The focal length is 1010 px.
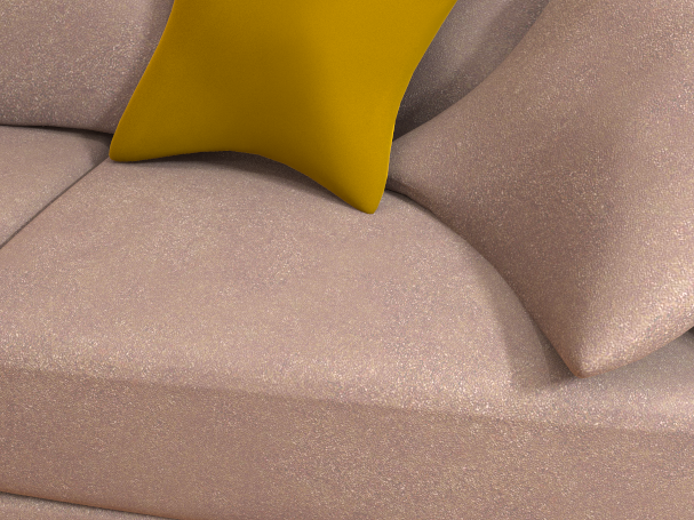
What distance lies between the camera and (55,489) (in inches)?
50.4

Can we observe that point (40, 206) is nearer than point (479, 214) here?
No

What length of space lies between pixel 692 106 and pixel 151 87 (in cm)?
90

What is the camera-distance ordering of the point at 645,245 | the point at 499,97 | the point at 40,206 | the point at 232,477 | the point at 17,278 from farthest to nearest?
the point at 40,206
the point at 499,97
the point at 17,278
the point at 232,477
the point at 645,245

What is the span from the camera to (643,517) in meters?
1.17

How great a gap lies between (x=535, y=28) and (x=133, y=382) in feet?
2.57

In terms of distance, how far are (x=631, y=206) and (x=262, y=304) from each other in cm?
46

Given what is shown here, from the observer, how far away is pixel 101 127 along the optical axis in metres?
1.84

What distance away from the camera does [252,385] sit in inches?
46.2

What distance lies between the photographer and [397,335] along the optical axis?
3.96 ft

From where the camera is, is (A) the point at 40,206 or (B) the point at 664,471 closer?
(B) the point at 664,471

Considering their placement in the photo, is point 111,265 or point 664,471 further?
point 111,265

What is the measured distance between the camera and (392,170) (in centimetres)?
152

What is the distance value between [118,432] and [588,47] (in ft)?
2.52

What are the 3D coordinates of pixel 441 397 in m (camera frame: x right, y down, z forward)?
(0.11, 0.15, 1.15)

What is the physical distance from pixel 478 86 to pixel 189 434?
695 mm

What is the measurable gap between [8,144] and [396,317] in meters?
0.91

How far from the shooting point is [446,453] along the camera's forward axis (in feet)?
3.84

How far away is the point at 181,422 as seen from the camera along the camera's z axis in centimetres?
120

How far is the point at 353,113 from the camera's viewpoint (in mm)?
1474

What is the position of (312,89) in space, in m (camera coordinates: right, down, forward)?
(-0.05, -0.25, 1.47)

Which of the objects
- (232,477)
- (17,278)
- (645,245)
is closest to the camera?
(645,245)

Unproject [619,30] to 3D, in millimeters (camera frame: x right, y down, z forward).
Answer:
(348, -294, 1286)
